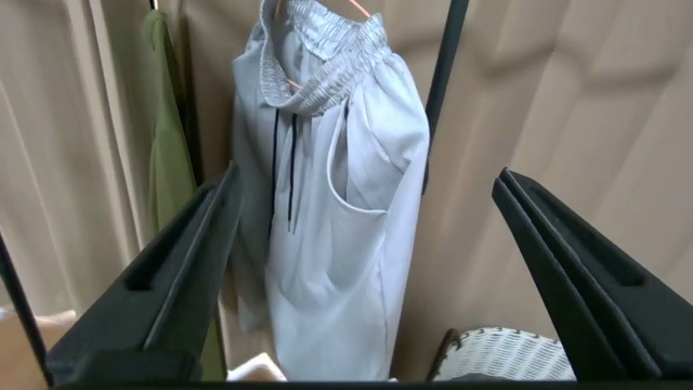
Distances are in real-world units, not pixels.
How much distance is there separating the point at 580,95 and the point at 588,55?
0.237 feet

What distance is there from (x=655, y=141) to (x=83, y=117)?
44.45 inches

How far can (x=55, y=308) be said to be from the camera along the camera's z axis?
41.87 inches

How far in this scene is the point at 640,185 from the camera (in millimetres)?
747

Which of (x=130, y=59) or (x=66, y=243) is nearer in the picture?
(x=130, y=59)

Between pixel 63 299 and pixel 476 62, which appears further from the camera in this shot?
pixel 63 299

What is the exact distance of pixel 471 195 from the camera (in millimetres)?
752

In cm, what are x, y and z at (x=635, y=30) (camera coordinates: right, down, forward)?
(47.9, -27.7, 57.2)

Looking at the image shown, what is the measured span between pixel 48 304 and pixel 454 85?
1285 millimetres

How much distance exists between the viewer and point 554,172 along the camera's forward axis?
72.8cm

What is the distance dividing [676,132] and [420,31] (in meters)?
0.547

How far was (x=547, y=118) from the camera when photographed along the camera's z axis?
65.8cm

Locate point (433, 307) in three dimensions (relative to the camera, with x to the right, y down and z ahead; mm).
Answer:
(245, 299, 968)

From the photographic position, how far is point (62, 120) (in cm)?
69.5

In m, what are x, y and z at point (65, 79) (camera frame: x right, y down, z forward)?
(-0.514, -0.219, 0.639)

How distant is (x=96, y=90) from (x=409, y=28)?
580 millimetres

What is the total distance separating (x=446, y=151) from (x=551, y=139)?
0.665 feet

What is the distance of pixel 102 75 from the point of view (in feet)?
2.065

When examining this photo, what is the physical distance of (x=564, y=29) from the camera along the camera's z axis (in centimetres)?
57.0

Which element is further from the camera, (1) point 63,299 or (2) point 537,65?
(1) point 63,299

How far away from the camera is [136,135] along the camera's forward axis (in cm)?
69.6
